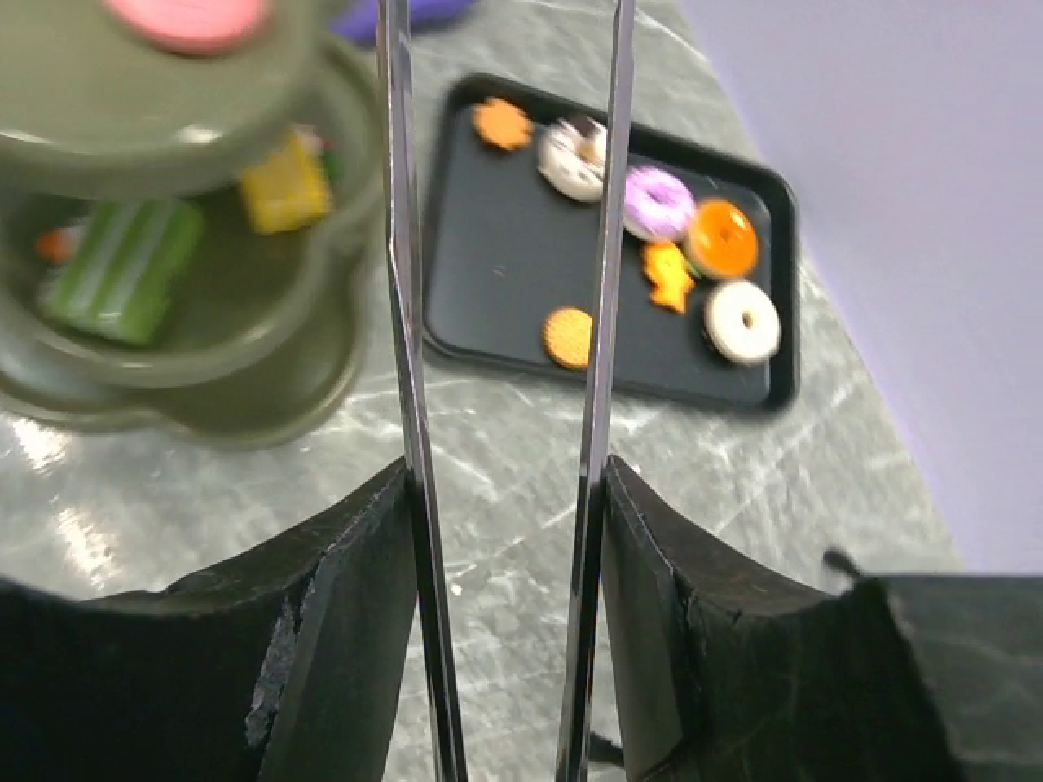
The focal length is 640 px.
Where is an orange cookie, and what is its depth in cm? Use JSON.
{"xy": [566, 326], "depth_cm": 50.9}
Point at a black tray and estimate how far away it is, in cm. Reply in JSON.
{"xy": [509, 245], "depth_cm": 51.9}
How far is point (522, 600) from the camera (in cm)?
46.5
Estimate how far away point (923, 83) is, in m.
0.497
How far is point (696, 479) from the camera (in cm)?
53.5
